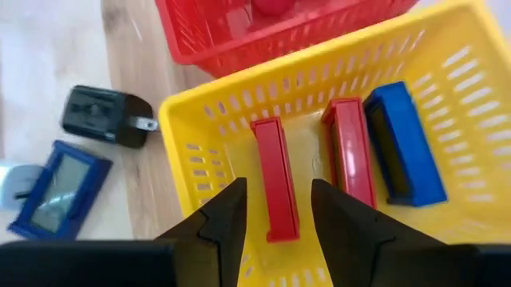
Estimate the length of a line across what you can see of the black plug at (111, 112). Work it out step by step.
True size ≈ 3.0 cm
Endpoints: (105, 141), (117, 91)
Size in the image = sqrt((117 - 105)^2 + (141 - 91)^2) = 51 px
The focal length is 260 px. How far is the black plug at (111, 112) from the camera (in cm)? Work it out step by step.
Distance = focal length * true size / size in the image = 260 * 3.0 / 51 = 15.3 cm
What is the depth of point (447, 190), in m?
0.150
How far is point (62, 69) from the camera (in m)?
0.196
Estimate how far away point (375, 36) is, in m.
0.117
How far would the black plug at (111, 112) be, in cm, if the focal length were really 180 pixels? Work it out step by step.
Distance = focal length * true size / size in the image = 180 * 3.0 / 51 = 10.6 cm
